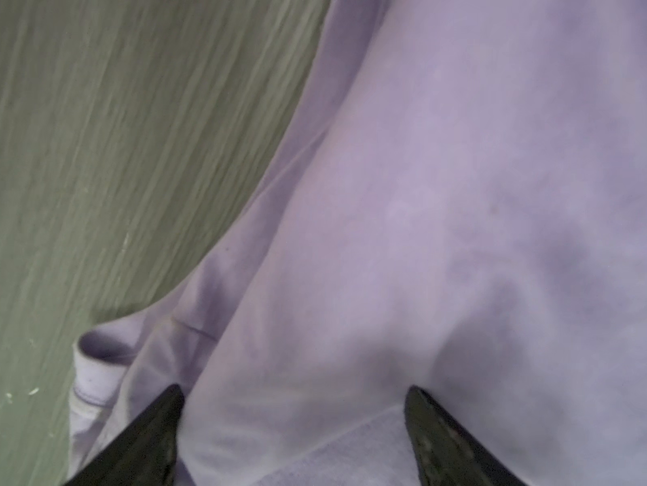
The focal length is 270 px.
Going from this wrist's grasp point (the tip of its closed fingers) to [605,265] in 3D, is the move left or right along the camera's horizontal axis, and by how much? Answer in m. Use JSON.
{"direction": "right", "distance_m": 0.087}

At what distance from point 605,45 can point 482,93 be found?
2.7cm

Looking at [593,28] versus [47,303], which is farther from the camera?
[47,303]

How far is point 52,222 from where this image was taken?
0.342ft

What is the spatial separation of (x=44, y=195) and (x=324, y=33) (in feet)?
0.409

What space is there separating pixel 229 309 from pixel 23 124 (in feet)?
0.358

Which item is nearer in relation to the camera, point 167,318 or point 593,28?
point 593,28

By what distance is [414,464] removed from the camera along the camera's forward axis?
10.2 cm

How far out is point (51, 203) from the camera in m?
0.103

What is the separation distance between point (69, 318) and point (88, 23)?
11.2cm

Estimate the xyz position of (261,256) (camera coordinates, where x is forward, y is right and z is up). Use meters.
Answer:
(0.098, -0.023, -0.005)

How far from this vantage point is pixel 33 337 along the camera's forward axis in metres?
0.115

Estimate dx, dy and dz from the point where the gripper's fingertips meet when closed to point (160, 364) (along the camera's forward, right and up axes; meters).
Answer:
(0.005, -0.052, 0.008)

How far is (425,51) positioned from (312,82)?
0.033 metres

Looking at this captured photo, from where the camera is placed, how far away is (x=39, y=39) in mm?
92

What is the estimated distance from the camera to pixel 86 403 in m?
0.111

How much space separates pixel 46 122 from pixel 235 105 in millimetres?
79

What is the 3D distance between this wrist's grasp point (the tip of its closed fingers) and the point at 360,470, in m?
0.041

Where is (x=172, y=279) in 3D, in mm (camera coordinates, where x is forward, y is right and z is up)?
(104, -61, -14)

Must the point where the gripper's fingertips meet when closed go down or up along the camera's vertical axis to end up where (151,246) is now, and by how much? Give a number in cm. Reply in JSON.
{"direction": "up", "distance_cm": 5.0}

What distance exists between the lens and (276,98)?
0.090m

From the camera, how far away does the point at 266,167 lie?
9.4 centimetres

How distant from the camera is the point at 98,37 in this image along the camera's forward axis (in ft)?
0.297

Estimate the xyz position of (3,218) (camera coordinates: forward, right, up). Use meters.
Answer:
(0.106, -0.141, 0.010)
